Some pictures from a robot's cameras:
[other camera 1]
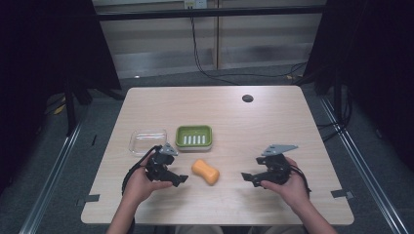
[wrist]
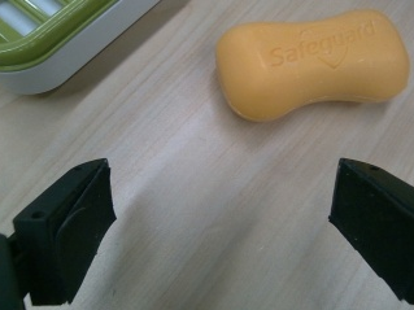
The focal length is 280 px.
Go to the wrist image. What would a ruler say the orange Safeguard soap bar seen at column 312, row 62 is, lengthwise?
9.4 centimeters
